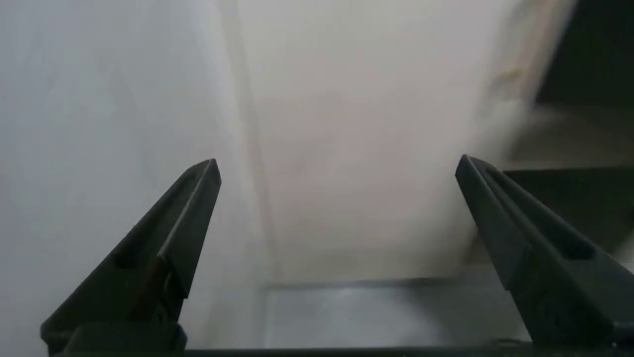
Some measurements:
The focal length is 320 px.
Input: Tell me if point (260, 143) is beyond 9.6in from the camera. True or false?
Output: True.
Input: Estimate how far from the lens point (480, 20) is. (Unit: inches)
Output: Looks like 14.4in.
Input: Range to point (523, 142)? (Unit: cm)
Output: Maybe 49.4cm.
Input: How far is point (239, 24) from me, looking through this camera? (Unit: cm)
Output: Somewhere near 35.2cm.
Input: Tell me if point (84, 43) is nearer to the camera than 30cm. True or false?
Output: True.
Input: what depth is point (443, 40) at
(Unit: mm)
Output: It's about 377mm away.
